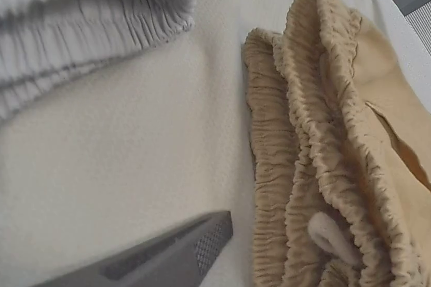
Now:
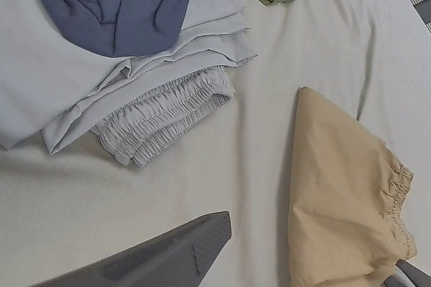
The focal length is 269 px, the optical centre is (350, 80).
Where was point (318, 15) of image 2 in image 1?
out of view
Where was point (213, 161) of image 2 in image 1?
[131, 222]
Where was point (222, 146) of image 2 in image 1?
[161, 166]
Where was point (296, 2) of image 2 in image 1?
out of view
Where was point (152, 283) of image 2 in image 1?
on the gripper
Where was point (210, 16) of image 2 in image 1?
out of view
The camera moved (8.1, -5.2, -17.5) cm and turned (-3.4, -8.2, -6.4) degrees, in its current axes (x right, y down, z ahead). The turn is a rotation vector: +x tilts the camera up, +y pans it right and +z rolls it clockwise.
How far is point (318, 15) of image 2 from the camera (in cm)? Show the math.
Same point in image 1: out of view, so can't triangulate
Estimated depth ≈ 50.0 cm
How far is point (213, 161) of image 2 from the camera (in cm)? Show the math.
Same point in image 1: (131, 222)
Lens distortion: too large to triangulate
Estimated depth ≈ 23.8 cm
